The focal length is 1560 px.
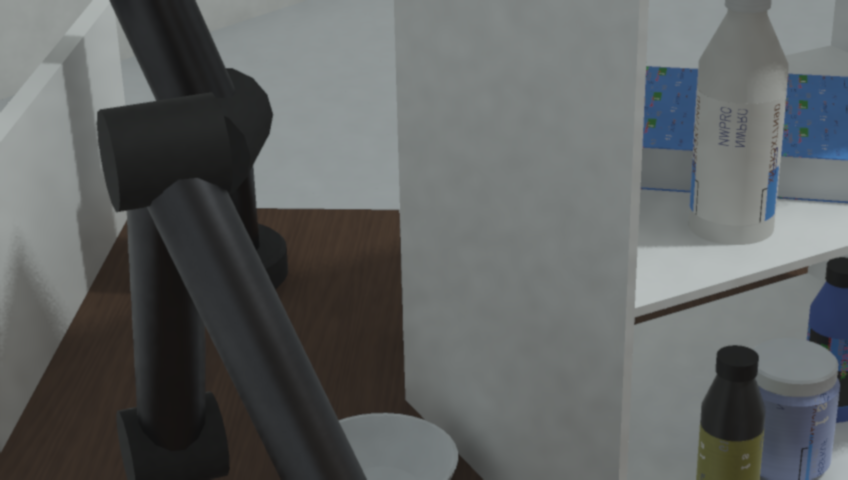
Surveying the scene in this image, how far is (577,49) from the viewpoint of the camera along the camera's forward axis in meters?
0.97

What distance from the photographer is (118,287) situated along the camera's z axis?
1550 millimetres

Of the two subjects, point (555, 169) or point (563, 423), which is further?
point (563, 423)

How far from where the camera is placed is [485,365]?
3.924 feet

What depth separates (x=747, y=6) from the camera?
1012 mm

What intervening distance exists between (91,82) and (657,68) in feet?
1.91

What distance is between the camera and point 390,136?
3.54m

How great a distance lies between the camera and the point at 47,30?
3832 mm

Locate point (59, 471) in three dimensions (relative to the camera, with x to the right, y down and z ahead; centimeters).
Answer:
(-29.6, 18.8, 126.8)

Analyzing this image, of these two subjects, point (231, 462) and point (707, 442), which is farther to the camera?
point (231, 462)

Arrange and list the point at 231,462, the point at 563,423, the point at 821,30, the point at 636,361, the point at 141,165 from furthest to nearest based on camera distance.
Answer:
the point at 821,30 → the point at 636,361 → the point at 231,462 → the point at 563,423 → the point at 141,165

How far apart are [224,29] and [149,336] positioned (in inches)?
130.48

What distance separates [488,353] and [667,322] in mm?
319

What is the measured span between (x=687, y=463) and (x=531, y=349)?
0.21 metres

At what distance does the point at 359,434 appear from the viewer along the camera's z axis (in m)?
1.27

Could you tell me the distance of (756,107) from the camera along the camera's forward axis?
40.46 inches

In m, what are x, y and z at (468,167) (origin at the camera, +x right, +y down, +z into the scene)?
(0.033, -0.053, 1.145)
